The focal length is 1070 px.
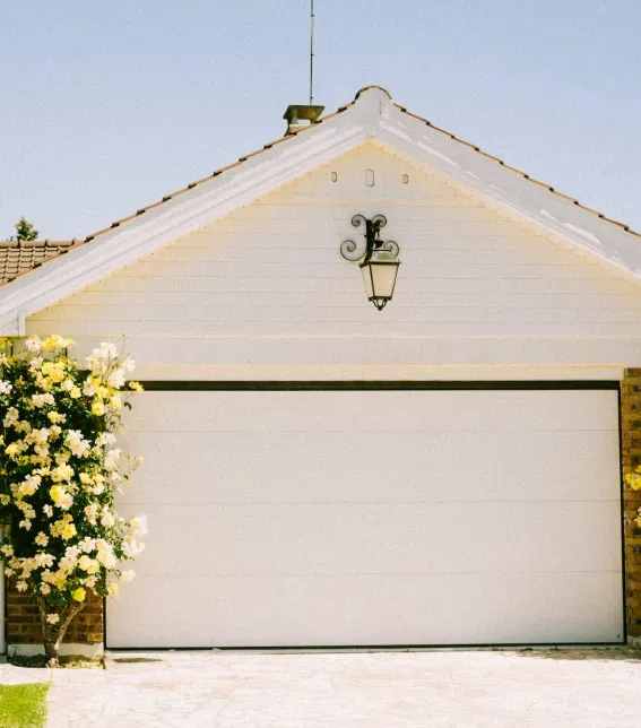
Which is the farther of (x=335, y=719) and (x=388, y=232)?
(x=388, y=232)

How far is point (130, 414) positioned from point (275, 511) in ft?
4.72

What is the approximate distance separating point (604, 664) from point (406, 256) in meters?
3.58

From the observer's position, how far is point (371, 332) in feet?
28.7

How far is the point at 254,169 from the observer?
8.45 metres

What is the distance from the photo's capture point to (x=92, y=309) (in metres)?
8.55

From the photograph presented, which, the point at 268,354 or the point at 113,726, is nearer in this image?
the point at 113,726

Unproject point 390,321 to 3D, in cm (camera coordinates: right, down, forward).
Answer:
(58, -35, 876)

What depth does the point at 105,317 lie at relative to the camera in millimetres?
8562

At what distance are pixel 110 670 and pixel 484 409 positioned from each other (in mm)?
3686

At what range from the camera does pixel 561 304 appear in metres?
8.90

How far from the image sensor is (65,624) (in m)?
8.17

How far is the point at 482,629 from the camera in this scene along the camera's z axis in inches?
352

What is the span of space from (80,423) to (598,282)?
4.38 m

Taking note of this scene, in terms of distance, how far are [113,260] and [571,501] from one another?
14.1 feet

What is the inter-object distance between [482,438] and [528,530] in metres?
0.87

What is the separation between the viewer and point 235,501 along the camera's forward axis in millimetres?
8836

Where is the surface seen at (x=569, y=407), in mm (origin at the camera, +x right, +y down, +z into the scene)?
(2120, 371, 9094)

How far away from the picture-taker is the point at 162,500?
28.8 feet

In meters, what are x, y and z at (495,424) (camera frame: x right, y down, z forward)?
(1.49, 0.51, 9.05)

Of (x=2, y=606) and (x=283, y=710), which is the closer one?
(x=283, y=710)
